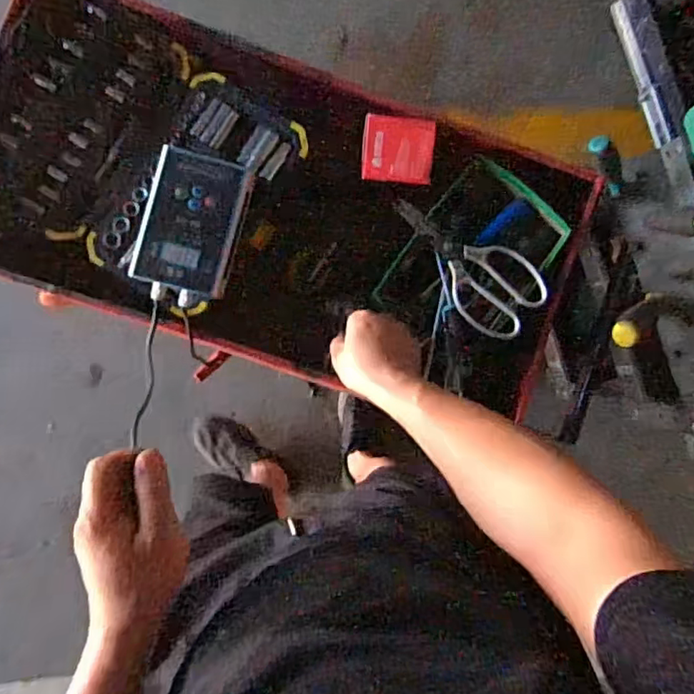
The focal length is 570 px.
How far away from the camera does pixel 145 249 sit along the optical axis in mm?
605

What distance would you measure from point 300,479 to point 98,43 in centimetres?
96.4

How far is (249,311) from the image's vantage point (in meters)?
0.71

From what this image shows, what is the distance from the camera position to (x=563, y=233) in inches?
25.37

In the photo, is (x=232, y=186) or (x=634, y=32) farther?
(x=634, y=32)

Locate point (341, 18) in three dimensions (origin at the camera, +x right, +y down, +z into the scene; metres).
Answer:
(-0.009, -0.818, 1.346)

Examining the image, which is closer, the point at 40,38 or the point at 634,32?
the point at 40,38

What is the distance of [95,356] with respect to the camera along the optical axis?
1.33 meters

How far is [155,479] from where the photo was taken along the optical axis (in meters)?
0.44

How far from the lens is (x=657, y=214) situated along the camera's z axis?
627mm

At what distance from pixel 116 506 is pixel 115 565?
38 millimetres

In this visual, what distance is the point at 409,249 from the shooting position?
651 millimetres

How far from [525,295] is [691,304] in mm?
185

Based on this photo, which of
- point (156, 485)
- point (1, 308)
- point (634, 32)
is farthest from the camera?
point (1, 308)

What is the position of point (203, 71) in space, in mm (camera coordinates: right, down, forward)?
(-160, -315, 636)

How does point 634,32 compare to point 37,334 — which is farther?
point 37,334

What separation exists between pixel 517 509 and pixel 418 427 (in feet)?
0.40

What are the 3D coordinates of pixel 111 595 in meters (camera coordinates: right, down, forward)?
(-0.154, 0.163, 0.416)

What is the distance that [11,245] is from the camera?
64.9 centimetres

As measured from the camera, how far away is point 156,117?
2.101ft

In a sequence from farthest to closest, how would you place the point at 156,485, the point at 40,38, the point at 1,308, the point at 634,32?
the point at 1,308 → the point at 634,32 → the point at 40,38 → the point at 156,485

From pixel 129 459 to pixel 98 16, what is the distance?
476 mm

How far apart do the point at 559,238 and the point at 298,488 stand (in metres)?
0.88
